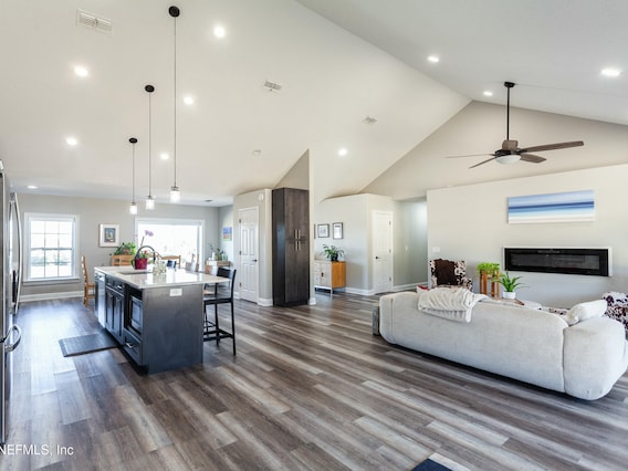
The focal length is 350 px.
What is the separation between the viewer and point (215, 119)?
5.44 meters

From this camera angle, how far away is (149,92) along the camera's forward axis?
15.3 ft

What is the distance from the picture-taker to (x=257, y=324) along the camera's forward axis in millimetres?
5515

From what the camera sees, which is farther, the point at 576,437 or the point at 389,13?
the point at 389,13

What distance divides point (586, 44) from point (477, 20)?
935mm

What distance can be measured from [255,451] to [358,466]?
645 millimetres

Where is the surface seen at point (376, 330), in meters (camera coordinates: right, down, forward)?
(0.84, 1.27, 4.76)

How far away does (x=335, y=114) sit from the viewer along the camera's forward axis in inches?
243

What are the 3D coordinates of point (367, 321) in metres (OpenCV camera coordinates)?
(0.86, 1.38, 5.70)

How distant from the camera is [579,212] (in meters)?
5.85

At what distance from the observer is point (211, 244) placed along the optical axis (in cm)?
1050

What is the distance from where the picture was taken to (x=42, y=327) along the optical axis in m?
5.29

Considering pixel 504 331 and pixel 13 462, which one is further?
pixel 504 331

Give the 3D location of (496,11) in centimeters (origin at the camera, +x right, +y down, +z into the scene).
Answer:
(150, -184, 293)

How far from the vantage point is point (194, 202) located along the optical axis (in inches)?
379

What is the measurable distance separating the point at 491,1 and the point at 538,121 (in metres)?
4.35

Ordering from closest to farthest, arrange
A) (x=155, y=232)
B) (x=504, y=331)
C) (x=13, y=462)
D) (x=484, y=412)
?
(x=13, y=462) → (x=484, y=412) → (x=504, y=331) → (x=155, y=232)

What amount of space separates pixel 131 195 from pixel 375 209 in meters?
5.73

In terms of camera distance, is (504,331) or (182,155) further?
(182,155)

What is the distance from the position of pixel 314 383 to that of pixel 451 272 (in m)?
4.73

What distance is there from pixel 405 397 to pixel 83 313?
5995 mm

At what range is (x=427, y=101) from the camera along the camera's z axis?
265 inches

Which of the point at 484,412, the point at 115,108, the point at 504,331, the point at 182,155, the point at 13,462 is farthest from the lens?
the point at 182,155
